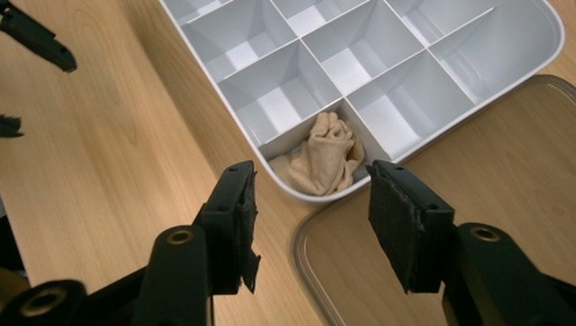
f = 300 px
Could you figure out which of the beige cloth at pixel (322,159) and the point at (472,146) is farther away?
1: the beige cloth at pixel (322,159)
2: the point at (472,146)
2
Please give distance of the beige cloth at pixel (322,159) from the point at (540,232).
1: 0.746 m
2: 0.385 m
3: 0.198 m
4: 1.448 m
3
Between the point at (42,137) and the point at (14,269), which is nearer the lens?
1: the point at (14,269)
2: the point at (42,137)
2
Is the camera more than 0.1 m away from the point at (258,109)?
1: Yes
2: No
1
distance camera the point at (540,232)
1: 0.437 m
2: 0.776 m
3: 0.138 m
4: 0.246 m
4
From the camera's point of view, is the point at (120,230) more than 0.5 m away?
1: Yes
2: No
2
